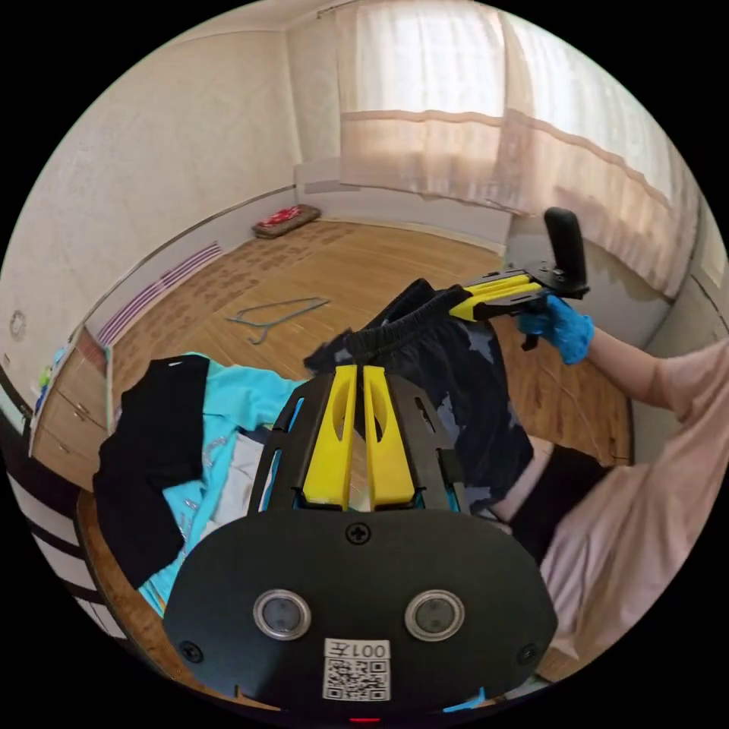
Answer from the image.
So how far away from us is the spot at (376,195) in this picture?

126.6 centimetres

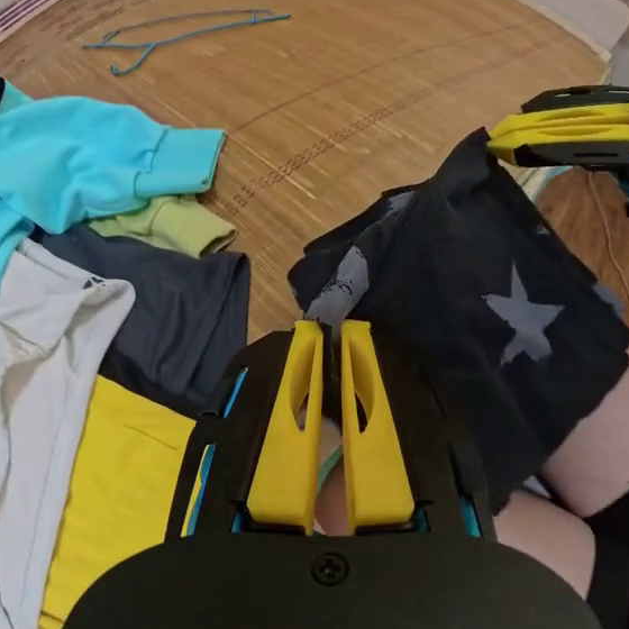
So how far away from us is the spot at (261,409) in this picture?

8.3 centimetres

